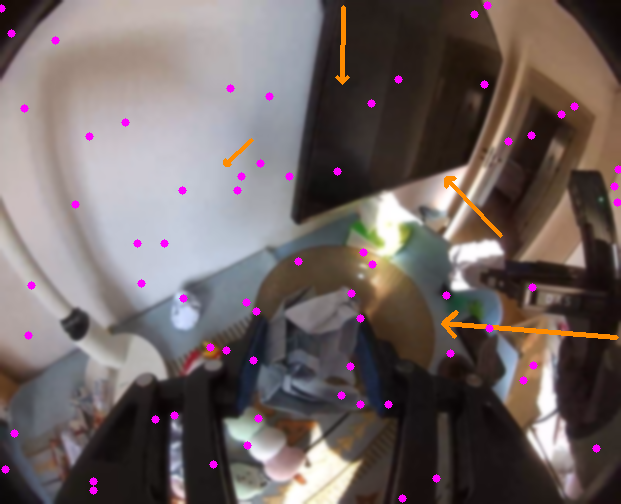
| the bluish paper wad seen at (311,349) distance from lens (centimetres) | 10.6 |
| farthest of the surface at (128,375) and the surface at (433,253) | surface at (433,253) |
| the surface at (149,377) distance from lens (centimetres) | 6.3 |
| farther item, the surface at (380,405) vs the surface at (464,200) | surface at (464,200) |
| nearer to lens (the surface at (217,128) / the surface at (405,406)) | surface at (405,406) |
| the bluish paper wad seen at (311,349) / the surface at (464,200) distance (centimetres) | 183.0 |
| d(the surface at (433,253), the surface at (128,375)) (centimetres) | 62.5 |
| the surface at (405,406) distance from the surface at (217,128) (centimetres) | 29.5 |
